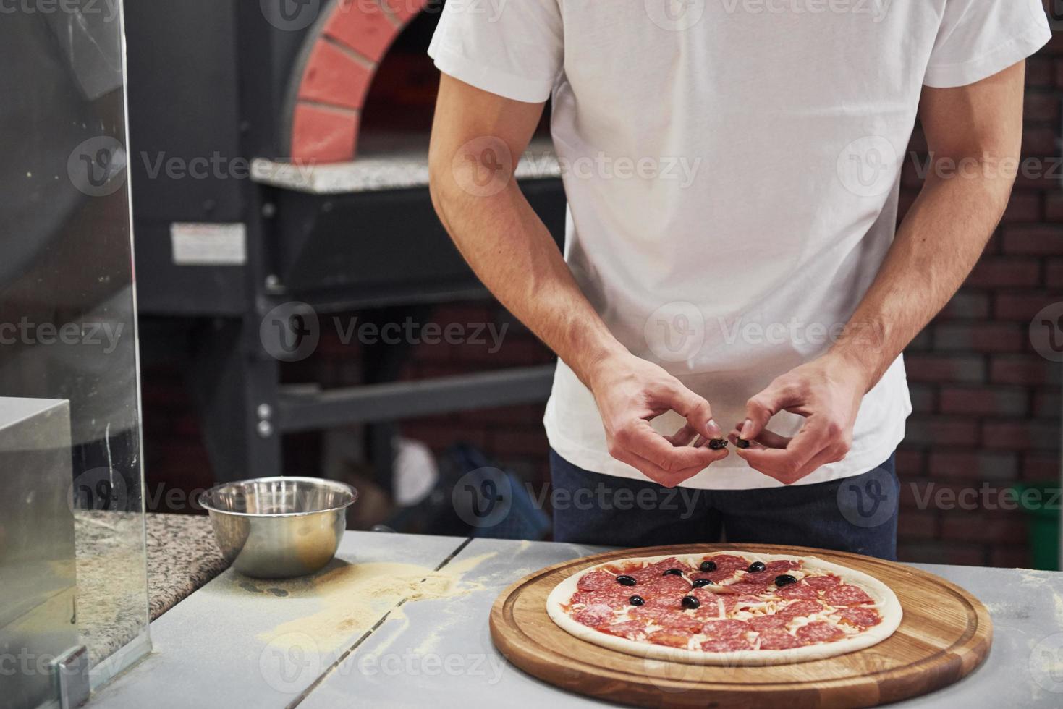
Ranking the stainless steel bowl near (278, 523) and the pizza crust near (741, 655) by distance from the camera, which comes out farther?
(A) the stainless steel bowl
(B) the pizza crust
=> A
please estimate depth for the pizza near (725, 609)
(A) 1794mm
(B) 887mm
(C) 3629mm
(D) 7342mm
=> A
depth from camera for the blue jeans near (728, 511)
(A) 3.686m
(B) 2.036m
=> B
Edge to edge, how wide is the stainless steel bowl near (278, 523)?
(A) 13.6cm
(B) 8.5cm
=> A
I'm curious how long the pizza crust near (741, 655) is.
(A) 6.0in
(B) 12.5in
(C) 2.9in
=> B
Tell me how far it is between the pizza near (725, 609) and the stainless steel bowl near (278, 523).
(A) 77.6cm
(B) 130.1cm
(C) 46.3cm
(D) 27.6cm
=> C
